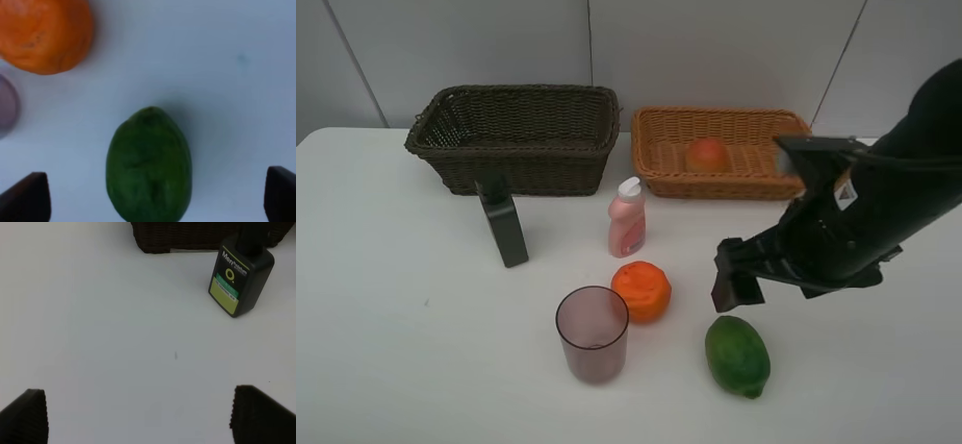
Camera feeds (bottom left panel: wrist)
- Which is the closer of the two, the dark basket located at (206, 223) or the dark green bottle located at (241, 276)?
= dark green bottle
- Can I get the width of the dark green bottle located at (241, 276) in cm? Number only.
= 6.5
- Measure the straight-line distance from the dark green bottle located at (241, 276) to the dark basket located at (206, 223). Give it in cm. Number only.
= 12.5
